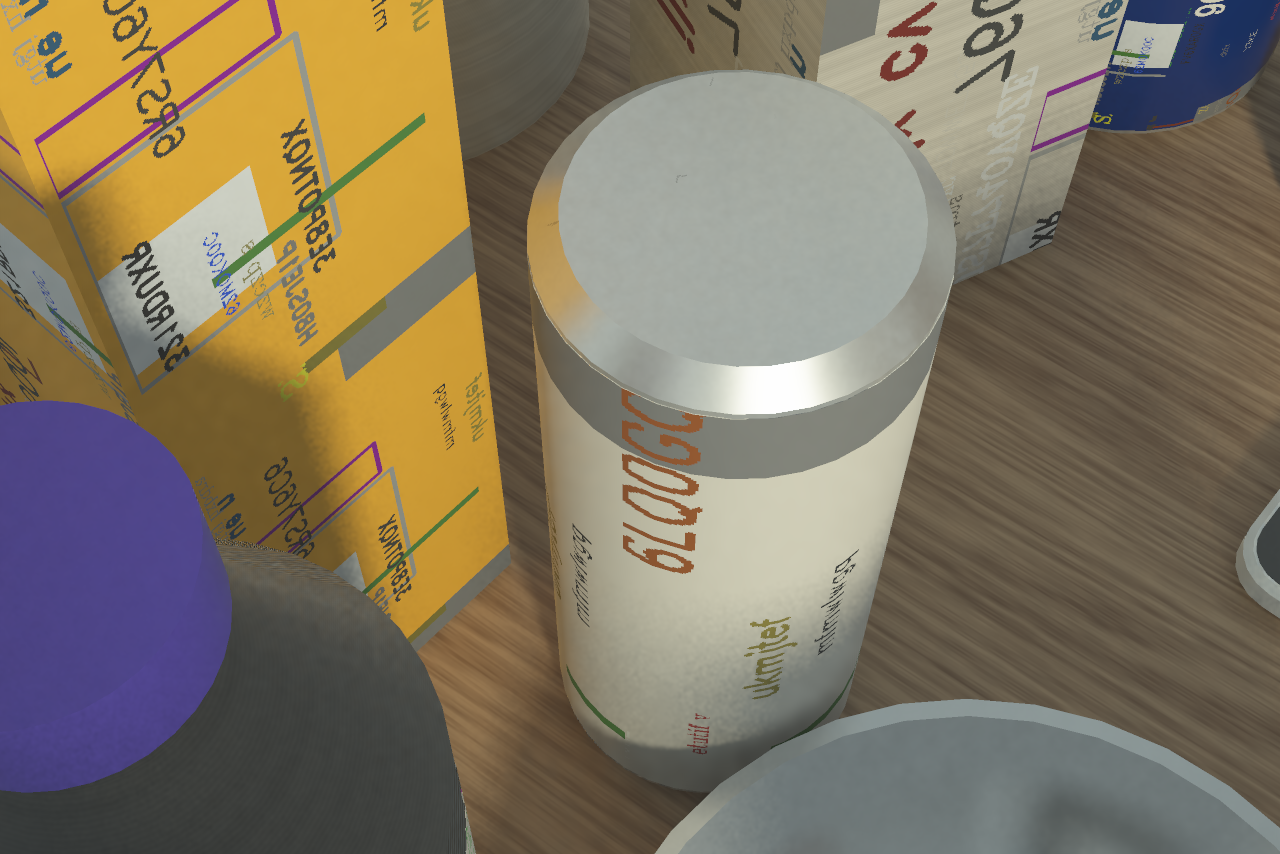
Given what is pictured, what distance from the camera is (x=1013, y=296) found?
0.385 m

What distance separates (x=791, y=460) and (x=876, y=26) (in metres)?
0.102

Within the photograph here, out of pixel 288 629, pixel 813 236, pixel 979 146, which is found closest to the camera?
pixel 288 629

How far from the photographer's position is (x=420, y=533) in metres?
0.312

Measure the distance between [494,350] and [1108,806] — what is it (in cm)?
14.9

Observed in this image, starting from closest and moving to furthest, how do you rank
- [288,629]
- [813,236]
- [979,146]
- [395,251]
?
[288,629] < [813,236] < [395,251] < [979,146]

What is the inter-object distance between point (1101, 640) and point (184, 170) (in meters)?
0.205

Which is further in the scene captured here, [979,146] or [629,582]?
[979,146]

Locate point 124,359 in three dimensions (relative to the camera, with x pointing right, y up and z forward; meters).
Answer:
(-0.060, 0.008, 0.219)

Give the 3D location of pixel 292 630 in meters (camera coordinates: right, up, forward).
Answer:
(-0.034, -0.020, 0.181)

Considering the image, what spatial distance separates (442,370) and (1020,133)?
5.09 inches

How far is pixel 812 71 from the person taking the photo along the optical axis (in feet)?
1.003

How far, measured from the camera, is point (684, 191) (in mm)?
229

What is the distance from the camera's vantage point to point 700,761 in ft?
1.024

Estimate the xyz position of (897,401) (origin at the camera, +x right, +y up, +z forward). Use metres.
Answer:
(0.032, 0.003, 0.230)

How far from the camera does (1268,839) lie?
0.963ft

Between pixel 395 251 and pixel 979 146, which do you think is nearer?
pixel 395 251

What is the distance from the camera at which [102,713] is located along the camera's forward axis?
0.146 metres

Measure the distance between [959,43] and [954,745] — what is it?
11.7 centimetres

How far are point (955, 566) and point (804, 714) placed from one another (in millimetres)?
60

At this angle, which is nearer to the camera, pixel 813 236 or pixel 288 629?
pixel 288 629

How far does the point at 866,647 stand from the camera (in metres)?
0.344

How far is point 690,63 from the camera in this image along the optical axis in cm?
35.8
